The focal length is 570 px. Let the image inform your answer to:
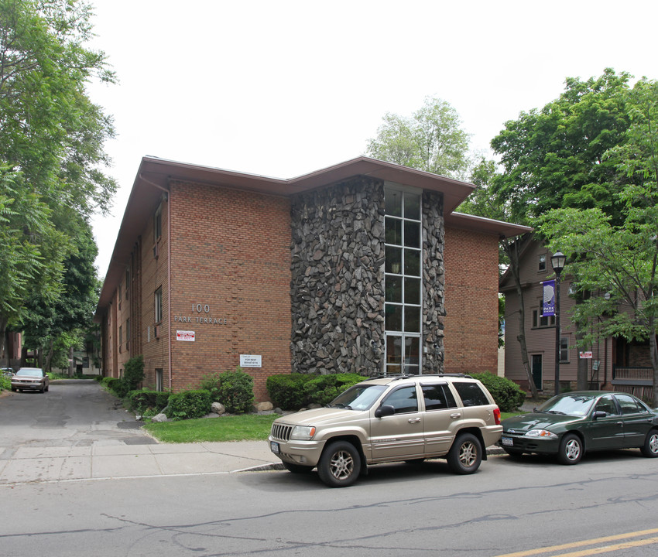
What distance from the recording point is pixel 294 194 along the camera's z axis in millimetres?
20094

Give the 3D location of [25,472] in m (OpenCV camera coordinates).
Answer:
(-5.10, 3.26, 9.63)

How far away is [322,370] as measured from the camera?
18.8m

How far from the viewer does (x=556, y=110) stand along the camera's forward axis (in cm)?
2772

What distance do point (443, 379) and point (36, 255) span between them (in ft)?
59.5

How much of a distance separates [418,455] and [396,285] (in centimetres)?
1024

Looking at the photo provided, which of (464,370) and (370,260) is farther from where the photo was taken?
(464,370)

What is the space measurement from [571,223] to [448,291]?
19.6ft

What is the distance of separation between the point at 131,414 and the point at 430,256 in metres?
11.6

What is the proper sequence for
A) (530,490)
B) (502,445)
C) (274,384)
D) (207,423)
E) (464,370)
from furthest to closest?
(464,370)
(274,384)
(207,423)
(502,445)
(530,490)

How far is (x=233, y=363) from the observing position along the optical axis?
18.4 metres

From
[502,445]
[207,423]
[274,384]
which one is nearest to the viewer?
[502,445]

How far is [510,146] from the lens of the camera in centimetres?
2997

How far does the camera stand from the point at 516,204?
1147 inches

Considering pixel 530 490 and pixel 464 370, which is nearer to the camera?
pixel 530 490

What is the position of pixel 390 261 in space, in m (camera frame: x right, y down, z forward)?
(2.09, -0.59, 19.45)

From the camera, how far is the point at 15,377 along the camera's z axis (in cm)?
3225

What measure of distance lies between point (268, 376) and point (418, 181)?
8.25 metres

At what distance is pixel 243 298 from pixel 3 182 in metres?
8.09

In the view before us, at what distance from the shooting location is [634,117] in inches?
717

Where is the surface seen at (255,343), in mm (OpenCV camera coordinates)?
(-2446, 2164, 18969)

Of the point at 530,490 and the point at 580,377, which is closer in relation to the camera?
the point at 530,490

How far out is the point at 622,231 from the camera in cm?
1767
